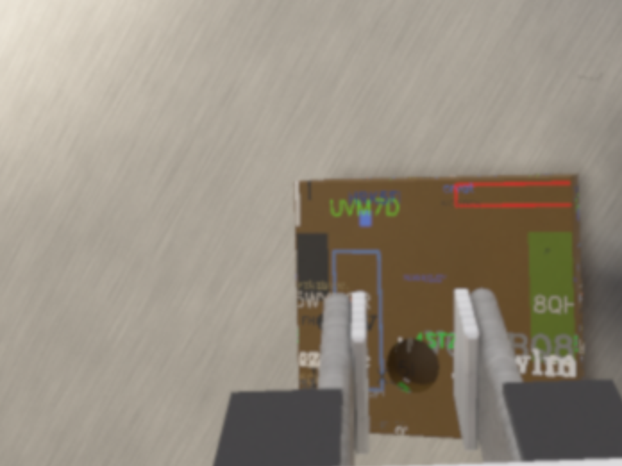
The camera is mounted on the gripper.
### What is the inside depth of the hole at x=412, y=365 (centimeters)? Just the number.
0.8

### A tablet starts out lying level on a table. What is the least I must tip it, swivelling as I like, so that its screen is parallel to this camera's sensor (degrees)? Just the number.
21

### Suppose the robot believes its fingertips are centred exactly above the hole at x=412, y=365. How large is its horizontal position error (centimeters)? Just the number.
1.9

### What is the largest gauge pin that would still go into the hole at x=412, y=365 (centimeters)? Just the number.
1.2

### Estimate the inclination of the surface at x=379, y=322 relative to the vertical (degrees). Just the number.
90

